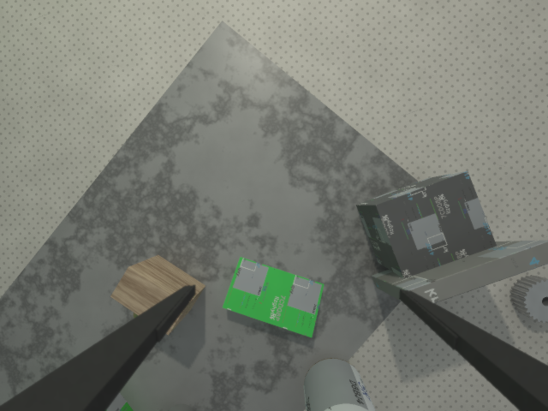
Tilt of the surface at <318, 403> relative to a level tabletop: 90°
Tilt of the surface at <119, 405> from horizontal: 90°
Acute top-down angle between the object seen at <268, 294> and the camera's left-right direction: 17°
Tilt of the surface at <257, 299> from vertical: 72°
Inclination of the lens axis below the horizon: 87°
